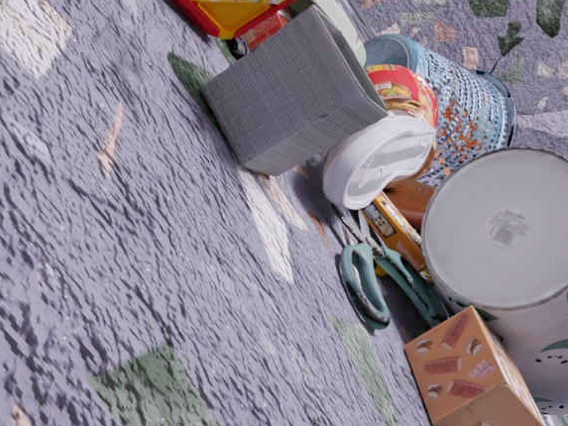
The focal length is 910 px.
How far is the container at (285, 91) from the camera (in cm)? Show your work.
Endpoints: (224, 136), (355, 55)
Physical size ≈ 12.4 cm
Apparent size = √((355 - 224)² + (136 - 55)²) = 154 px
Distance from the camera = focal length × physical size / apparent size = 910 × 12.4 / 154 = 73.3 cm
